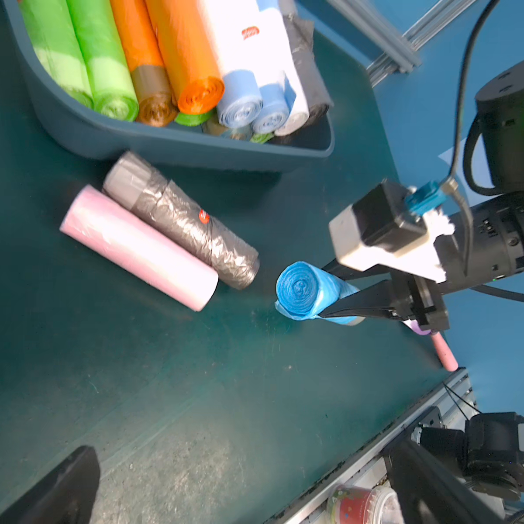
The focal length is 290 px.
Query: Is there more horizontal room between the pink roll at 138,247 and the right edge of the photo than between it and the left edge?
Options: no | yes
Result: yes
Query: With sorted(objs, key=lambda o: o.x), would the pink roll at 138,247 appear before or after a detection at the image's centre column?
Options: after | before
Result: before
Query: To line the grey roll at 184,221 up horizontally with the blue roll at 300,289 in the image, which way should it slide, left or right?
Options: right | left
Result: right
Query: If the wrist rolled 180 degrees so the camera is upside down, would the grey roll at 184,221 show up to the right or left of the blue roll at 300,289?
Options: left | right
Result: right
